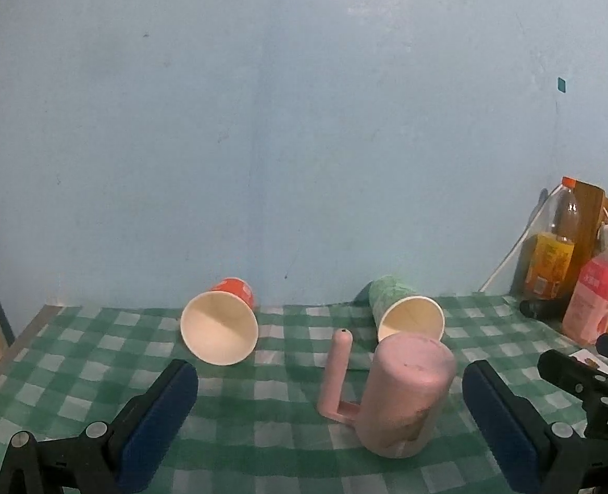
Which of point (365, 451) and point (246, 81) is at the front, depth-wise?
point (365, 451)
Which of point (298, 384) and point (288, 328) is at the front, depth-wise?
point (298, 384)
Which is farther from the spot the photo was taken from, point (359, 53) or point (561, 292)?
point (561, 292)
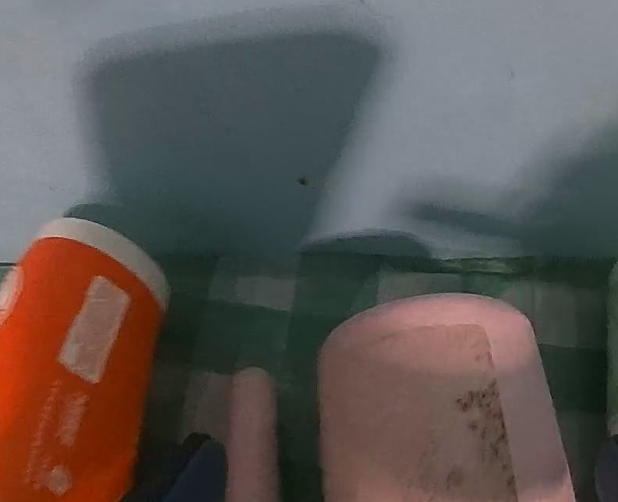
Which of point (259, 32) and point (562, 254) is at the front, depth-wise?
point (259, 32)
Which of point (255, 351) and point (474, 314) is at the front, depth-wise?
point (474, 314)
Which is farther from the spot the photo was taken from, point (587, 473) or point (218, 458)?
point (587, 473)
